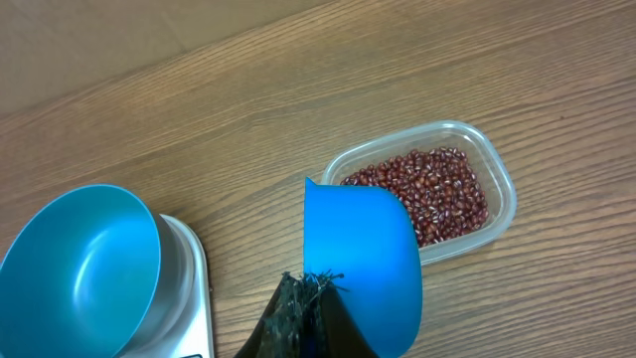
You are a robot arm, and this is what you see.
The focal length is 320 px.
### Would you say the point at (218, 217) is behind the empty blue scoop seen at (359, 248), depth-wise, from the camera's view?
yep

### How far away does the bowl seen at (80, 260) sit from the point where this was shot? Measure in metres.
It's 0.345 m away.

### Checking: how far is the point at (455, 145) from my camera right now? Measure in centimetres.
It's roughly 31.0 cm from the lens.

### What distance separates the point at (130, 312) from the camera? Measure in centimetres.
Its depth is about 32.7 cm.

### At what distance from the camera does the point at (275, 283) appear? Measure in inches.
13.6 in, roughly.

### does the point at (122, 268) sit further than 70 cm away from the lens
nope

